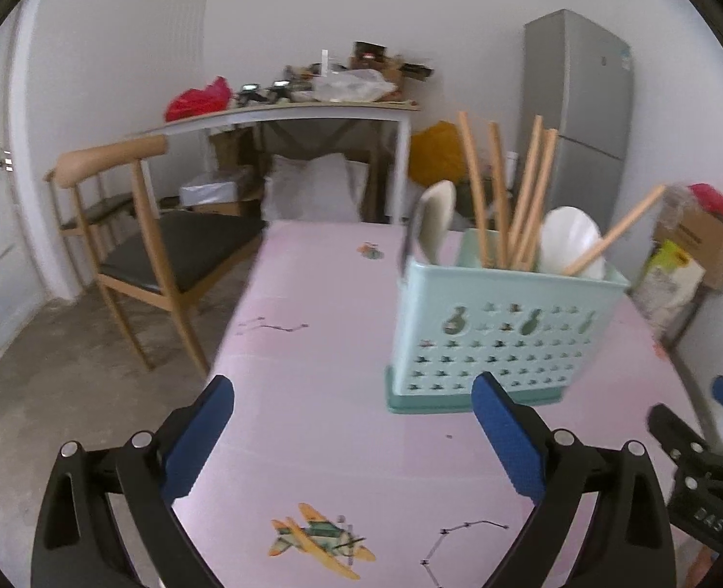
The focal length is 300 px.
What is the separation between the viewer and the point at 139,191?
1.176 ft

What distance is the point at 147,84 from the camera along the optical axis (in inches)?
47.47

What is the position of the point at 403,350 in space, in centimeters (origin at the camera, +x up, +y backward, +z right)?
(-4.0, -21.0, 3.0)

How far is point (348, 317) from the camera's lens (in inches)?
13.59

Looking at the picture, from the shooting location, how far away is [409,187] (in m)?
1.70

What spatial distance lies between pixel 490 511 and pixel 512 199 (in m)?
2.22

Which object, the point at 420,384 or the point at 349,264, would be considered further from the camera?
the point at 349,264

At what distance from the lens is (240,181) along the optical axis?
1234mm

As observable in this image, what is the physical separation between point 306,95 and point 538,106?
60.72 inches

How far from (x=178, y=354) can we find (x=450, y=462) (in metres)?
0.97

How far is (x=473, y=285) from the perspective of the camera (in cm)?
16.8

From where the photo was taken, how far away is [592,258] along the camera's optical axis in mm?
164

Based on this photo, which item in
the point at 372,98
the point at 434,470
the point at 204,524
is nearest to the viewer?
the point at 204,524

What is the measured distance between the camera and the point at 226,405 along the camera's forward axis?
97 mm

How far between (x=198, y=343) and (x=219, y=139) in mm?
1535

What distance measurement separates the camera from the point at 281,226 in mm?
558

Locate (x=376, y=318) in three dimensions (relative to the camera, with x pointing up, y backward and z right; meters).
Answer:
(-0.028, -0.346, 0.017)

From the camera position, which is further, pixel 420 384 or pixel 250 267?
pixel 250 267

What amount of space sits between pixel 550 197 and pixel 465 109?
2.874 feet

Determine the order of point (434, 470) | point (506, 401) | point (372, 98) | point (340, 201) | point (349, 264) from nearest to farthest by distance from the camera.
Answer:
point (506, 401) → point (434, 470) → point (349, 264) → point (372, 98) → point (340, 201)

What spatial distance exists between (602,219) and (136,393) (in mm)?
2661

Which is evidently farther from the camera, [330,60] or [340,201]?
[340,201]

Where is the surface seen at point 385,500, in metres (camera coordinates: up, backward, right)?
(-0.149, -0.177, 0.018)
